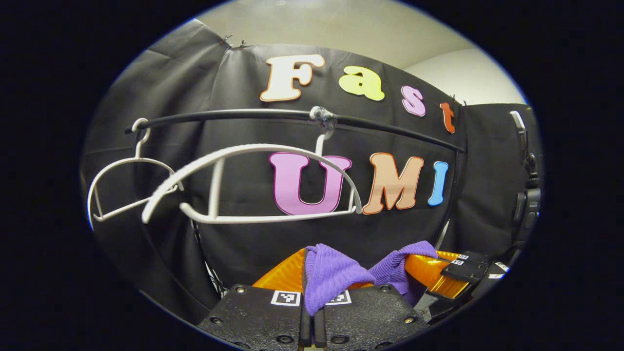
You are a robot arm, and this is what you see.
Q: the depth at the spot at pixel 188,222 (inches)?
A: Roughly 19.4 inches
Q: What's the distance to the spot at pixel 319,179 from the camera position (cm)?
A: Roughly 59.9 centimetres
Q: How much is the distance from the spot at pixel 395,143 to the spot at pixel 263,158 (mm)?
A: Roughly 564 millimetres
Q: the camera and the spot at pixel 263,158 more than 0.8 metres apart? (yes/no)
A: No
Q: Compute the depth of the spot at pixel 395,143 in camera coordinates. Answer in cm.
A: Roughly 61.1 centimetres
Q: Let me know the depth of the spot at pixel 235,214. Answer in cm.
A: Roughly 55.4 centimetres
